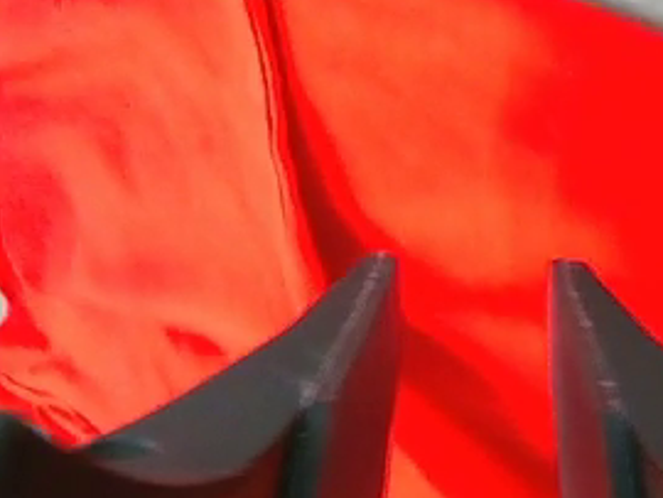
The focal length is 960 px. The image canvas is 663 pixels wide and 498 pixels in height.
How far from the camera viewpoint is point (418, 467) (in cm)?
21.4

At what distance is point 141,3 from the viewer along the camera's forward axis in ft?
0.854

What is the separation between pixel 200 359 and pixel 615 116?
0.161 m

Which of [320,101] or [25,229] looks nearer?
[320,101]

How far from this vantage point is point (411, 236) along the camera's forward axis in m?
0.211

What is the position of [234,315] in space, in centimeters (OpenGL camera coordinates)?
(-2.4, -1.7, -26.1)

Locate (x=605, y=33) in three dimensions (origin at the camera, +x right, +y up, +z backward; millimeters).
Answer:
(48, 38, -162)

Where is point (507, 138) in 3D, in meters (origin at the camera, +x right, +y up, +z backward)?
(0.034, 0.022, -0.185)

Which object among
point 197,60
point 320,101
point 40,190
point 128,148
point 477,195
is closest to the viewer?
point 477,195

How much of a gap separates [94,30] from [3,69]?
50 mm

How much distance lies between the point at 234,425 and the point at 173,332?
8.47 inches

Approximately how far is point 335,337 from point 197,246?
0.536 ft

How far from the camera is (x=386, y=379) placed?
0.123m

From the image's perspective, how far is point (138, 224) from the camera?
28.8 cm

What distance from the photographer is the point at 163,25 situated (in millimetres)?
257

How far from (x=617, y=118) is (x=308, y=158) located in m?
0.087

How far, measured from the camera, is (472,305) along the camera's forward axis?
0.662 feet

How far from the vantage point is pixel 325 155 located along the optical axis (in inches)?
8.93

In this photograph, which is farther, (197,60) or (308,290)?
(197,60)

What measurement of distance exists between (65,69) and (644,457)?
10.02 inches

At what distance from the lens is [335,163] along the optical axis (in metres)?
0.225

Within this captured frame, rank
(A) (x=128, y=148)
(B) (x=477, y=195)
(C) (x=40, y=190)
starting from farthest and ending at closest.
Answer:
(C) (x=40, y=190)
(A) (x=128, y=148)
(B) (x=477, y=195)
